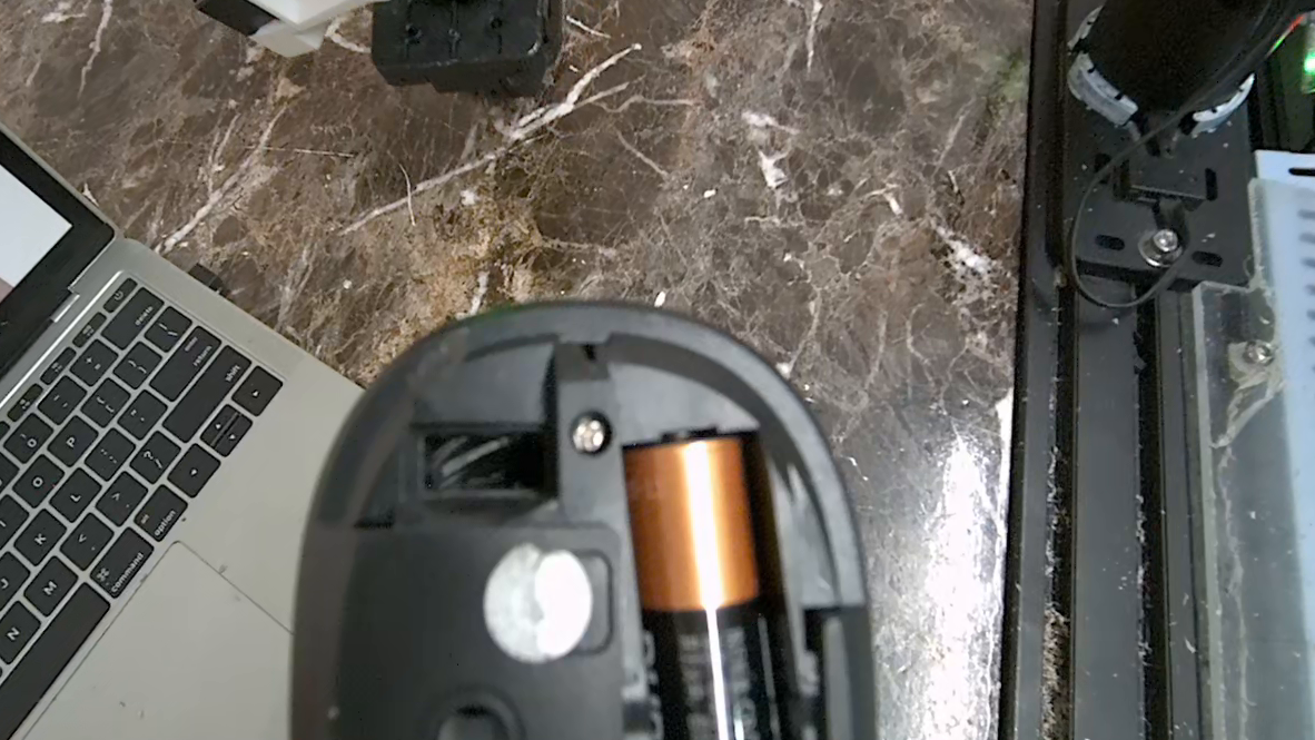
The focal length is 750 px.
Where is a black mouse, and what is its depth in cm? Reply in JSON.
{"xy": [537, 720], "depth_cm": 6.8}
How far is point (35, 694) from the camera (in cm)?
27.3
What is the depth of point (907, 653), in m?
0.260
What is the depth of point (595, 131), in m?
0.363
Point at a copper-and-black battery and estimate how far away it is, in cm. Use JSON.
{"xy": [704, 631], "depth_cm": 7.4}
